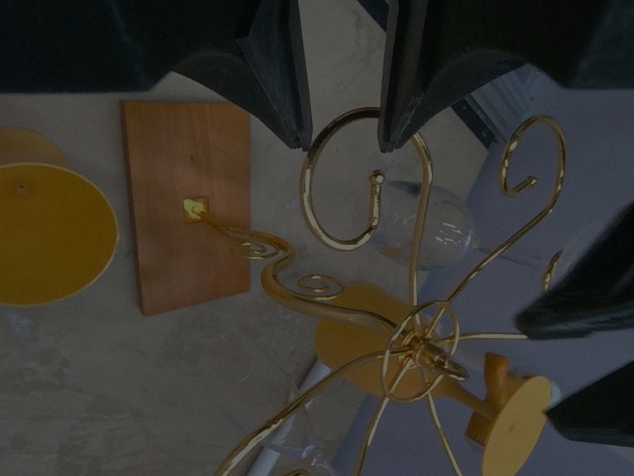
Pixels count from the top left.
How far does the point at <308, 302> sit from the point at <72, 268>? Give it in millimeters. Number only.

148

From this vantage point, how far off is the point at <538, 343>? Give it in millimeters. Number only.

613

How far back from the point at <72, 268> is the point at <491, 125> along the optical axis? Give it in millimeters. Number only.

448

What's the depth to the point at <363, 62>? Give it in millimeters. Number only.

528

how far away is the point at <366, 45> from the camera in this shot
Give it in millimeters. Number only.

522

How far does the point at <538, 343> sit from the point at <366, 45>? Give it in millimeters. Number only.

481

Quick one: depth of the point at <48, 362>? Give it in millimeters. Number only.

426

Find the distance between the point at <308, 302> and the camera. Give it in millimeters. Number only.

265

